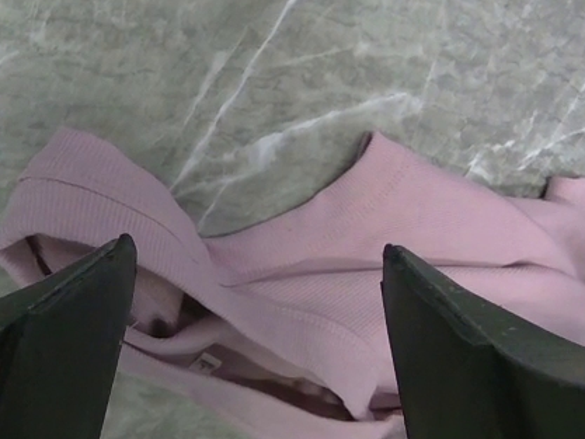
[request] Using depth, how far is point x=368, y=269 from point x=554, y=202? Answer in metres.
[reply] Around 0.150 m.
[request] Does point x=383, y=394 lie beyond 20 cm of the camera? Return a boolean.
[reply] True
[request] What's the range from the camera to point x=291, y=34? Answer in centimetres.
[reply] 23.5 cm or so.
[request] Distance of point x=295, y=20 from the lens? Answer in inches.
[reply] Depth: 9.2 in.
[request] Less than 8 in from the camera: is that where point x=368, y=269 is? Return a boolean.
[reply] False
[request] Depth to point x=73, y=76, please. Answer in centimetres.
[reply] About 19.6 cm.
